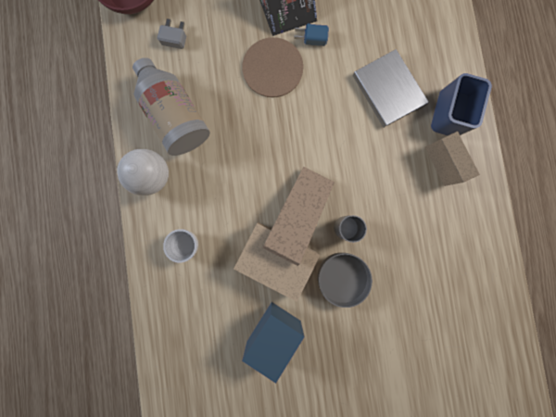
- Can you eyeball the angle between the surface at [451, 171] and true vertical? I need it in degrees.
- 1°
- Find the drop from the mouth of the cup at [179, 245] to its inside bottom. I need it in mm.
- 30 mm
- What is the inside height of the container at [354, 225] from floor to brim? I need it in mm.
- 39 mm
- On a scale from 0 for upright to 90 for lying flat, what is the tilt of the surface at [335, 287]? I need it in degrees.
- 90°
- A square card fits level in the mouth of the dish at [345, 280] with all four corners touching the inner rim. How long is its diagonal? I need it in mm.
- 73 mm
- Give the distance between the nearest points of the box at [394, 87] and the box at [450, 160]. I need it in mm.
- 56 mm
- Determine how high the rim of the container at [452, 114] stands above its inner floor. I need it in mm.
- 44 mm
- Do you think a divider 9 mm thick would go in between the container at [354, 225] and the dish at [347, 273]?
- yep
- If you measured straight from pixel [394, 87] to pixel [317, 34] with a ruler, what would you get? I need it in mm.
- 142 mm
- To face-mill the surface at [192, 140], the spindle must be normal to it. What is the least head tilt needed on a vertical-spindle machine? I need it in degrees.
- 90°
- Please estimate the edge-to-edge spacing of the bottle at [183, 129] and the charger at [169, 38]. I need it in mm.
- 44 mm
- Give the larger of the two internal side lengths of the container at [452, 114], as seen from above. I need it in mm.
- 67 mm
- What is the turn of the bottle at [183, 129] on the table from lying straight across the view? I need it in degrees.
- 58°
